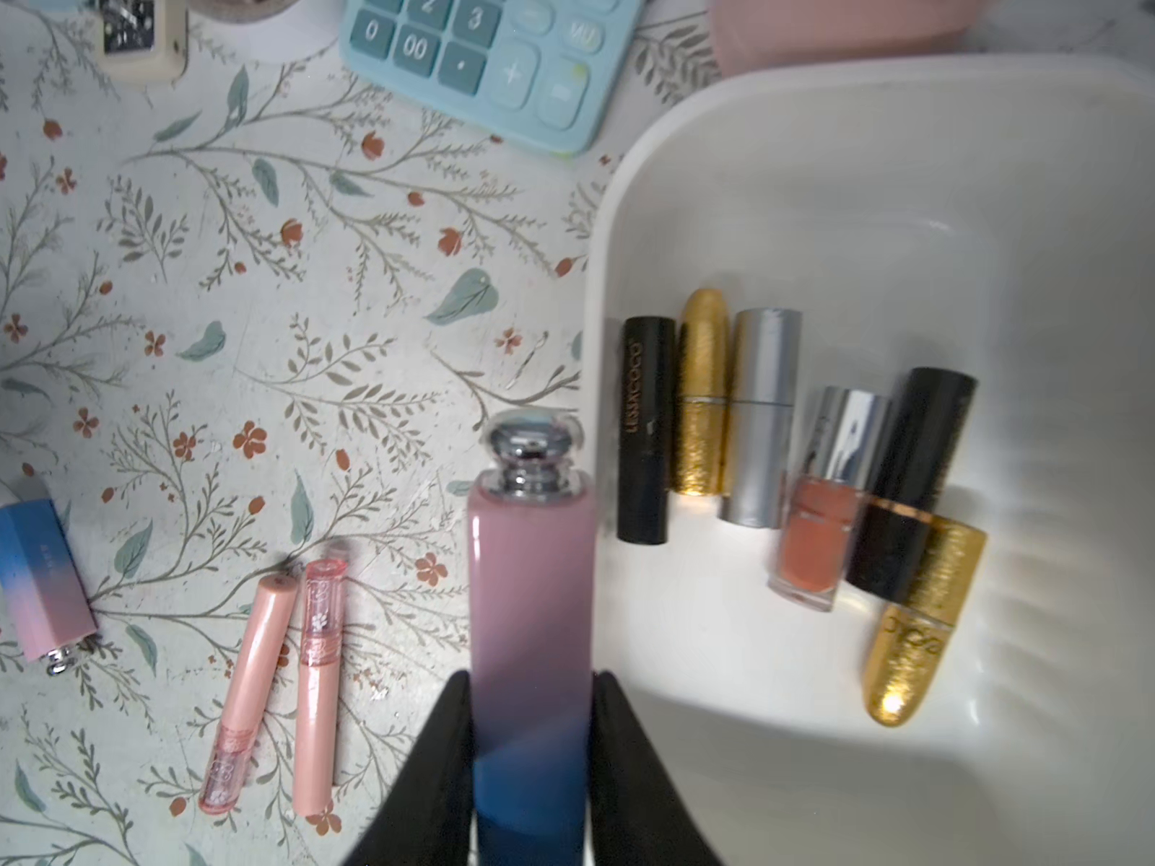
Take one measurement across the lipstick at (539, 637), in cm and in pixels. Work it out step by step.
Physical span ≈ 1.9 cm
Edge pixels: (470, 637), (591, 637)
Apparent span = 591 - 470 = 121 px
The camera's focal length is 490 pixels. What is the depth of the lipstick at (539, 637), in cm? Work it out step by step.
Distance = focal length · physical span / apparent span = 490 · 1.9 / 121 = 7.7 cm
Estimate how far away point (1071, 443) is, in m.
0.162
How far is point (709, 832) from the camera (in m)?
0.190
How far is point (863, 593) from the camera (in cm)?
19.1
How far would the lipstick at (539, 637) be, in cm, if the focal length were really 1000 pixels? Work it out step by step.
Distance = focal length · physical span / apparent span = 1000 · 1.9 / 121 = 15.7 cm
